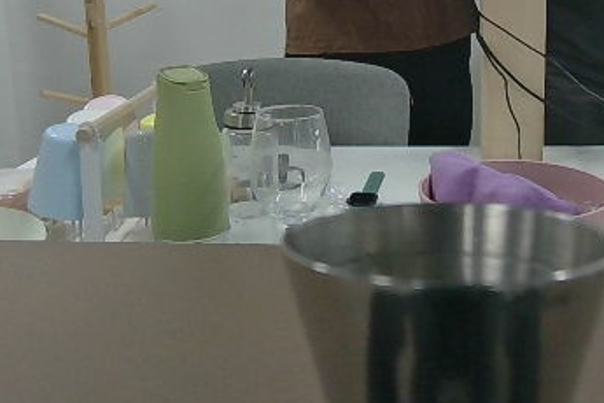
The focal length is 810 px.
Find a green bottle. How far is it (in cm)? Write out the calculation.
Position in the image: (188, 170)
Edges: (154, 154), (223, 154)
Apparent span = 223 − 154 = 69 px
Real span ≈ 6.0 cm
Depth = focal length × real span / apparent span = 810 × 6.0 / 69 = 70.4 cm
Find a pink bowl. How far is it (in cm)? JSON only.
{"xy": [569, 183], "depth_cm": 88.3}
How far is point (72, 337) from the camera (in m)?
0.53
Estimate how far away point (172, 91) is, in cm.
70.7
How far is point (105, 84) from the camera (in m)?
1.06
